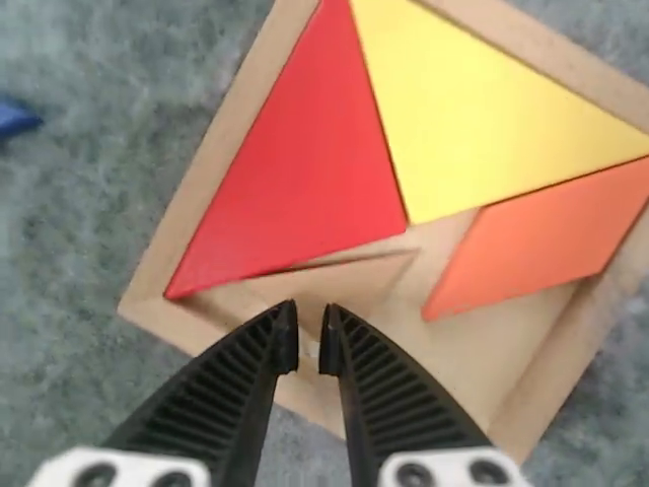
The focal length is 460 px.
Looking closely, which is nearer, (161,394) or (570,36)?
(161,394)

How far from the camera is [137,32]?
12.8cm

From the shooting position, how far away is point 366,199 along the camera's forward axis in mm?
123

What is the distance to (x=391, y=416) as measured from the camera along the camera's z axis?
0.289 ft

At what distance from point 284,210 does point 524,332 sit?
0.08m

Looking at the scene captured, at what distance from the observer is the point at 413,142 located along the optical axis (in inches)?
4.78

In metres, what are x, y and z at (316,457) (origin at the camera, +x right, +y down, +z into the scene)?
(-0.006, 0.065, 0.140)

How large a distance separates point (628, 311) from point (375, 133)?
90 mm

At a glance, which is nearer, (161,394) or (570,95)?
(161,394)

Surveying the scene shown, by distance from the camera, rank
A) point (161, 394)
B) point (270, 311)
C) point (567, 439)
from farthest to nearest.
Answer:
point (567, 439)
point (270, 311)
point (161, 394)

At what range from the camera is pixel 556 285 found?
132 mm

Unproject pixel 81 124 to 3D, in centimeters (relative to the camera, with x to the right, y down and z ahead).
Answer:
(-7.2, -3.4, 13.1)

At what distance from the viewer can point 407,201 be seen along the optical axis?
12.3 cm

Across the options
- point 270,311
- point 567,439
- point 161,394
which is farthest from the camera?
point 567,439

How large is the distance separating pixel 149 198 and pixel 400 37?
0.08 meters

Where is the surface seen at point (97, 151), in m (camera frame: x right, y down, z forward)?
(-0.068, -0.027, 0.132)

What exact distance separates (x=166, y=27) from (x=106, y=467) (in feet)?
0.36

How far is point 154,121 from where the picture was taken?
0.429 ft

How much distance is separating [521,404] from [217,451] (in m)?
0.09

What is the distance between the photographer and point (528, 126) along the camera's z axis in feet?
0.40

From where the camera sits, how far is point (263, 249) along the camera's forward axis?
125 millimetres

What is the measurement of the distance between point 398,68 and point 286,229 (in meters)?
0.05
